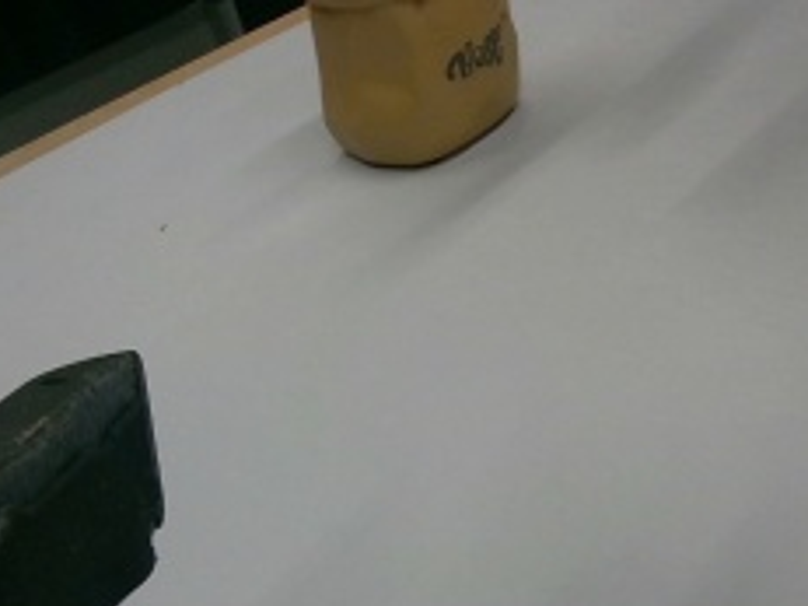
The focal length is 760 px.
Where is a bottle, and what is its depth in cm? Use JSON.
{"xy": [421, 64], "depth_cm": 27.4}
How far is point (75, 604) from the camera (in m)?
0.08
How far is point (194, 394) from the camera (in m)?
0.23
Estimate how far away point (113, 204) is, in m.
0.34
